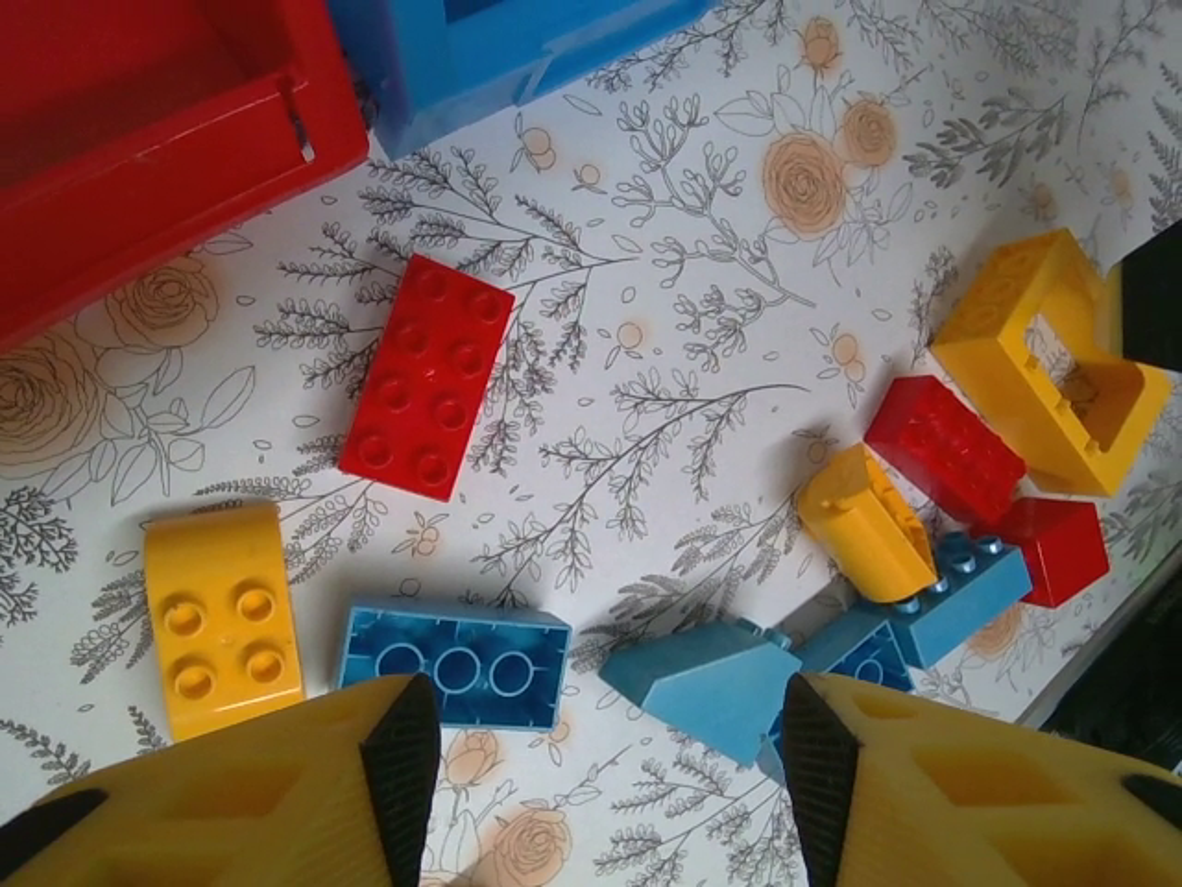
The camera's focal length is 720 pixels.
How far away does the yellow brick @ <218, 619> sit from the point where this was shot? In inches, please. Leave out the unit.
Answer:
7.1
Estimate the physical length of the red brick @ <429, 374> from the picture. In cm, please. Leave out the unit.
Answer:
6.2
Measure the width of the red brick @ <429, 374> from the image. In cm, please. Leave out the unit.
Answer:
3.3
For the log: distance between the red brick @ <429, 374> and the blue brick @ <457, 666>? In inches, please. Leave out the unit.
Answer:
3.3
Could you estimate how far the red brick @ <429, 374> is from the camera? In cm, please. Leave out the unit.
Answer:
19.9
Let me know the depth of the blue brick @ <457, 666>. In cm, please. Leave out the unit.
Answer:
20.4
